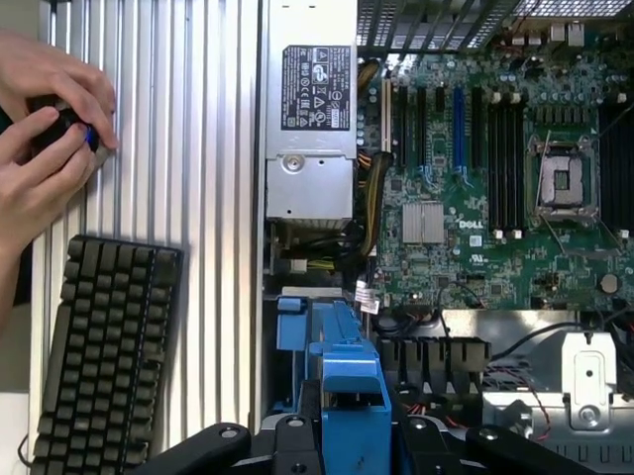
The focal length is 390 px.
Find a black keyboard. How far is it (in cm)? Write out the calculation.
Location: (100, 357)
Endpoints: (50, 352), (161, 371)
Apparent size = sqrt((161 - 50)^2 + (371 - 352)^2) = 113 px
Actual size ≈ 11.8 cm
Depth = focal length * actual size / apparent size = 390 * 11.8 / 113 = 40.7 cm
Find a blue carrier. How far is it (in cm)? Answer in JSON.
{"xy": [347, 380], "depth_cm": 12.4}
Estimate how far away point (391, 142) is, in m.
0.42
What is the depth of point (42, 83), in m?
0.38
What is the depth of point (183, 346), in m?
0.44
